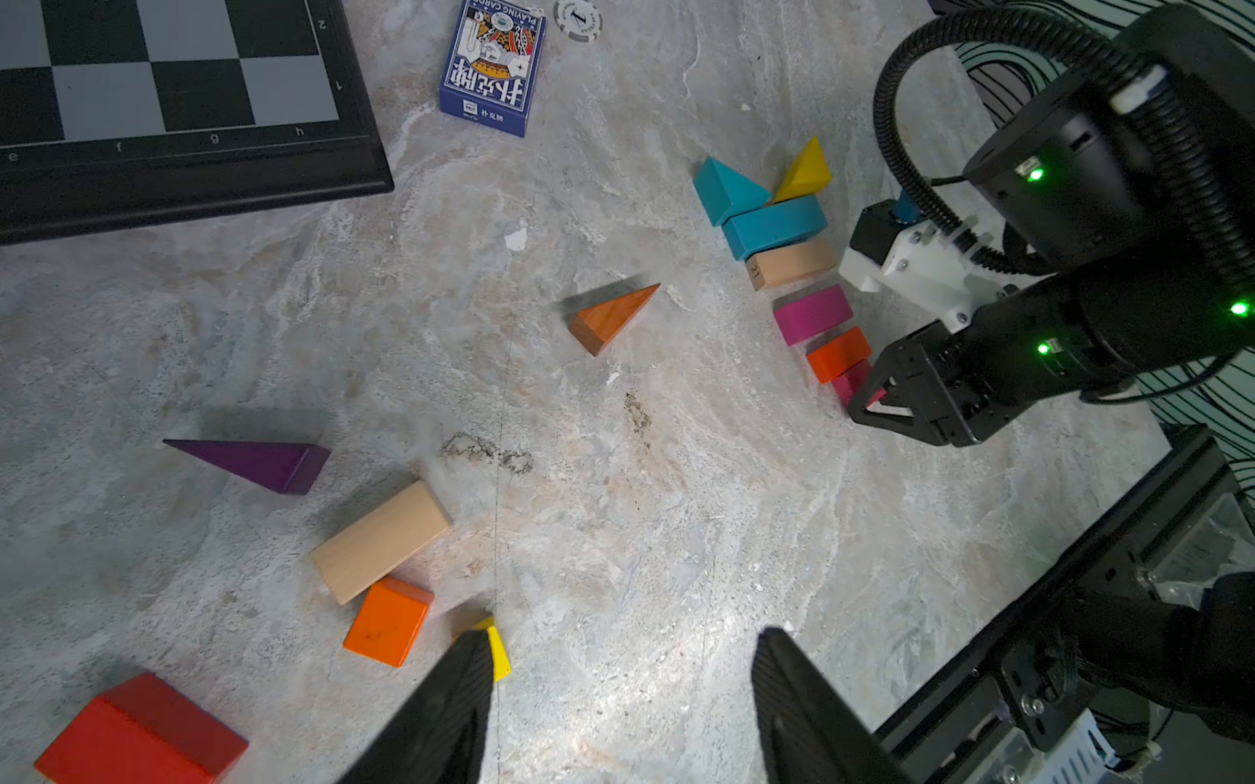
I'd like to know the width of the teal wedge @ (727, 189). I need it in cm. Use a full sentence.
The estimated width of the teal wedge @ (727, 189) is 4.8cm.

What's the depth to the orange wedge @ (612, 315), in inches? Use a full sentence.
The camera is separated from the orange wedge @ (612, 315) by 11.0in.

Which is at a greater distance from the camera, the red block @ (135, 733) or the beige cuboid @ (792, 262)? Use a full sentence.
For the red block @ (135, 733) versus the beige cuboid @ (792, 262), the deeper object is the beige cuboid.

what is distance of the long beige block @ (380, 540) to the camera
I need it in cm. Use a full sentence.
From where the picture was taken, the long beige block @ (380, 540) is about 22.0cm away.

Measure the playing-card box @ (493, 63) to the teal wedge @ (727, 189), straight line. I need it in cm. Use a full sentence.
Between the playing-card box @ (493, 63) and the teal wedge @ (727, 189), the distance is 18.3cm.

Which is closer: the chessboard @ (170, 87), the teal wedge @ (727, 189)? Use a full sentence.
Out of the chessboard @ (170, 87) and the teal wedge @ (727, 189), closest to the camera is the chessboard.

